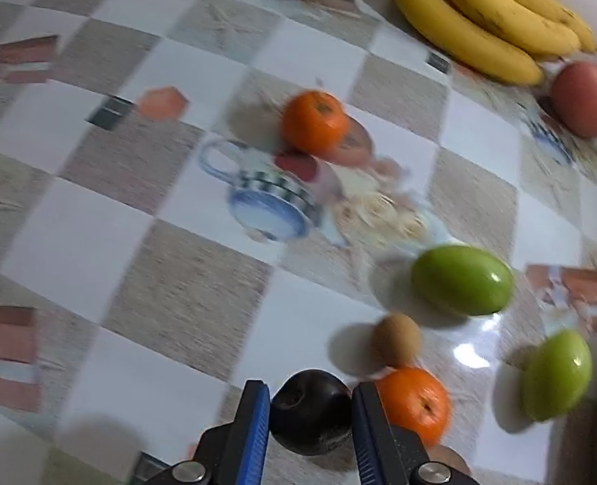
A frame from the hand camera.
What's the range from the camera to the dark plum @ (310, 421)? 4.5 inches
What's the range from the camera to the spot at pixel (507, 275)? 7.9 inches
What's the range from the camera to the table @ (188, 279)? 7.8 inches
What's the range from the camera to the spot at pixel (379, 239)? 9.1 inches
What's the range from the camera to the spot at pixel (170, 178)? 8.6 inches
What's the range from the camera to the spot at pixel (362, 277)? 8.6 inches
